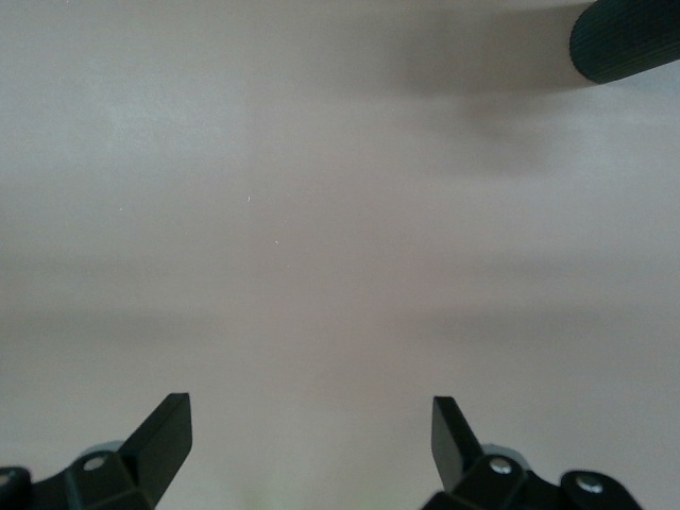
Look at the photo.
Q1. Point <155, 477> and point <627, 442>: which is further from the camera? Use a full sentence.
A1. Depth comparison of point <155, 477> and point <627, 442>: the farther is point <627, 442>.

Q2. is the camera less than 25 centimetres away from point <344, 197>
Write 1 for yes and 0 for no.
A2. 0

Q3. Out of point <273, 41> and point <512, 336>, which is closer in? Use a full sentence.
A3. Of point <273, 41> and point <512, 336>, the camera is closer to point <273, 41>.

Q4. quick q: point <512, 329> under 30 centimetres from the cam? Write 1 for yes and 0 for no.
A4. 0

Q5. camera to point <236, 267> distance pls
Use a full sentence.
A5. Point <236, 267> is at a depth of 56.2 centimetres.

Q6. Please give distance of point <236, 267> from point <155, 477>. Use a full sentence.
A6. Between point <236, 267> and point <155, 477>, the distance is 45.2 centimetres.

